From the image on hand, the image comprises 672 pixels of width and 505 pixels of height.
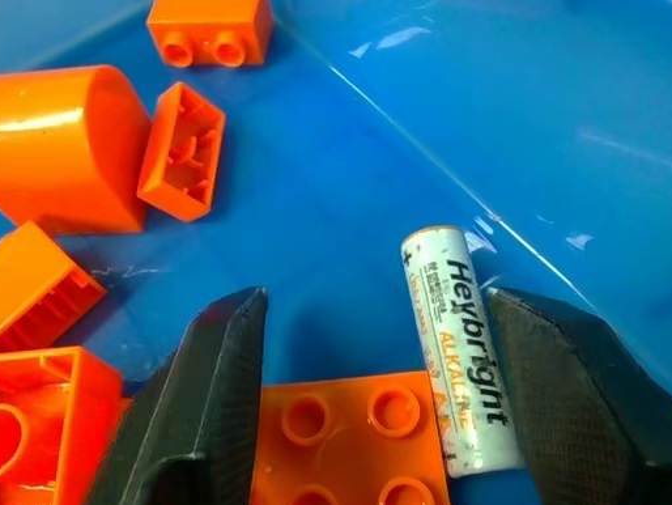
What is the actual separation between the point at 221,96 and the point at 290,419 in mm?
100

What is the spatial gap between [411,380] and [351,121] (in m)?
0.075

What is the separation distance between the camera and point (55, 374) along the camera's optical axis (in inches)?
3.73

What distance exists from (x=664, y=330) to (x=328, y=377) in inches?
2.61

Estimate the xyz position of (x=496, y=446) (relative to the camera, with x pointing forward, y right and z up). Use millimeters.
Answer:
(90, 28, -34)

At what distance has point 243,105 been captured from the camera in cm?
14.9

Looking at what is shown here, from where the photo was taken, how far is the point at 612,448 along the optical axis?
0.063m

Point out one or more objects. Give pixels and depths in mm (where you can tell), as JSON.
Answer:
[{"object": "orange bricks", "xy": [344, 470], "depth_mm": 90}, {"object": "blue bin", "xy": [566, 76]}]

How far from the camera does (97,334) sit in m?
0.116

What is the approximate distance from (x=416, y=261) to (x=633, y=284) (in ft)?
0.139

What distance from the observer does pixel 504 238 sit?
0.124 meters

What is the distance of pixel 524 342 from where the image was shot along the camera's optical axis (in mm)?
89

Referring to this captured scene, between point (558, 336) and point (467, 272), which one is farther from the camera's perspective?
point (467, 272)

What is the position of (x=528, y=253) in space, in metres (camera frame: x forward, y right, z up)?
(0.122, 0.044, 0.000)

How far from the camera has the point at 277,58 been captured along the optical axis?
0.158 meters

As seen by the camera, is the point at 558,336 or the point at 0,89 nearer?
the point at 558,336

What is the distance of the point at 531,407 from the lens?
8.6cm
